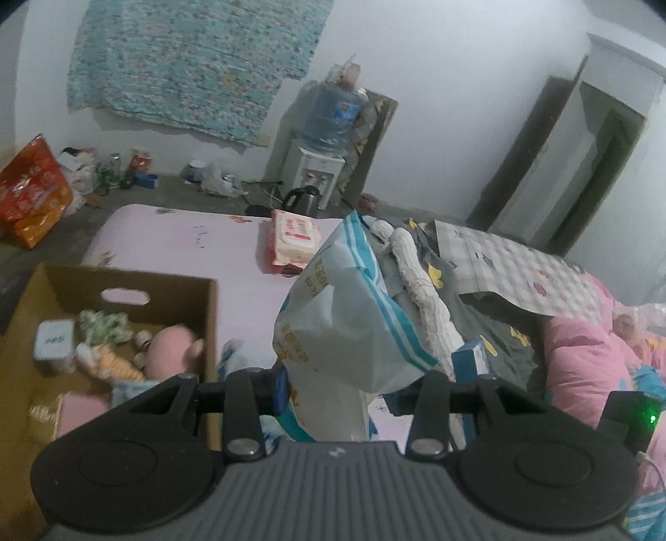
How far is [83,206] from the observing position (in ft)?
3.85

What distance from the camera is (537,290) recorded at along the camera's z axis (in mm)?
795

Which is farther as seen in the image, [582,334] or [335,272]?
[582,334]

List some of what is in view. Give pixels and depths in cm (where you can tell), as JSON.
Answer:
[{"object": "bed", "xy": [175, 237], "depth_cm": 60.6}, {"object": "soft blue-and-white plastic pack", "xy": [345, 316], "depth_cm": 10.0}, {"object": "small white case", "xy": [54, 341]}, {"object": "cardboard box", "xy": [124, 286], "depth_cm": 36.7}, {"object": "knitted carrot-like toy", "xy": [112, 364], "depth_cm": 32.0}, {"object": "pink plush toy", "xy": [172, 347], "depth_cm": 33.9}]

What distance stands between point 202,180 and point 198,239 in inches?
46.28

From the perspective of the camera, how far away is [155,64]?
3.728 feet

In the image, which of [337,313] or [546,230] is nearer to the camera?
[337,313]

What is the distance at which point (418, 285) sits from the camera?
2.190ft

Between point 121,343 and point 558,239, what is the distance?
14.036 feet

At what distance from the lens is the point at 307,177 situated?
1.68m

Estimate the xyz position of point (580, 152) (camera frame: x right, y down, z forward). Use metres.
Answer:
(2.625, -1.406, 2.338)

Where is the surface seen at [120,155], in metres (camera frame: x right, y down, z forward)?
(-1.269, -0.757, 1.402)

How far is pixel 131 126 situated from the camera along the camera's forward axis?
4.355 feet

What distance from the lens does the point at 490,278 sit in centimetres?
73.7

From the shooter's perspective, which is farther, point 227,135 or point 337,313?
point 227,135

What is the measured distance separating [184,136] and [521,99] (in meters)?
2.49

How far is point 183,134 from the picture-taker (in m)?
1.49

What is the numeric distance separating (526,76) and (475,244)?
205.2 cm
